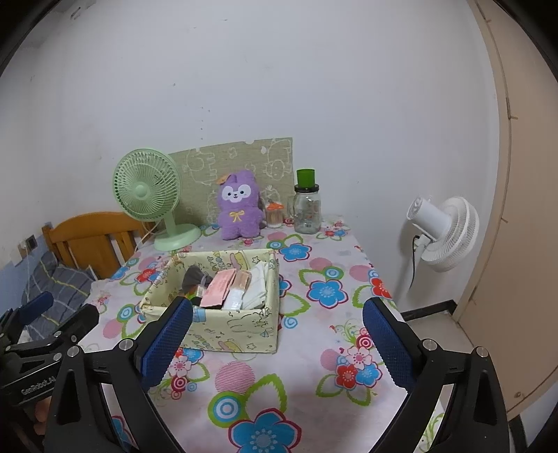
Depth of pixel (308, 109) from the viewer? 59.4 cm
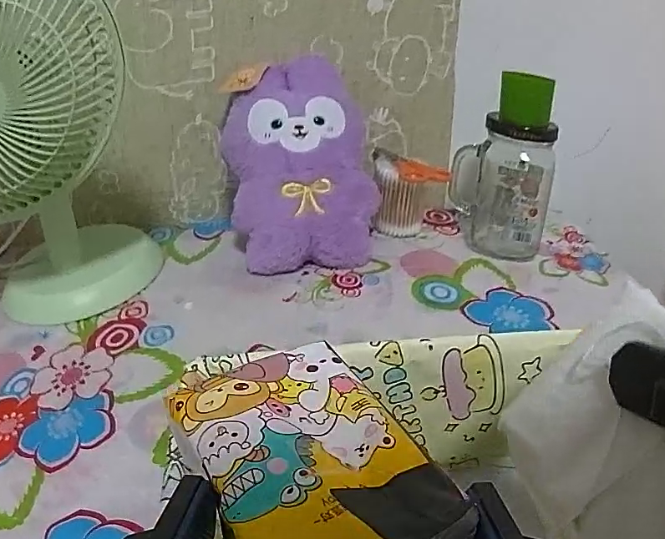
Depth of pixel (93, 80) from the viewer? 31.4 cm
